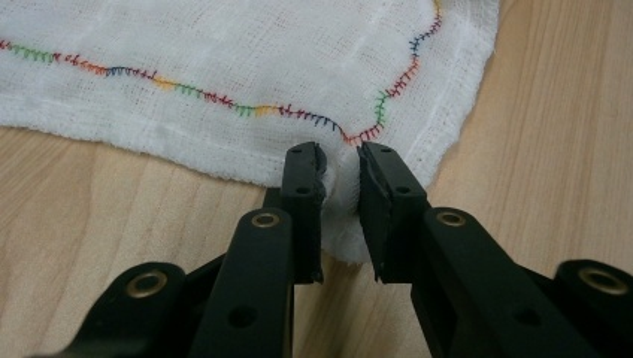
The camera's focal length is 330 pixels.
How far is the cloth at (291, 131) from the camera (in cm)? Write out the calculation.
Actual size ≈ 15.3 cm
Opposite edges: (45, 131), (459, 131)
Size in the image = 459 - 45 = 414 px
Distance from the camera = focal length × actual size / size in the image = 330 × 15.3 / 414 = 12.2 cm
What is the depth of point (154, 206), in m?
0.109
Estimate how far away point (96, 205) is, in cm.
10.8
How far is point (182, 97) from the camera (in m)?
0.122
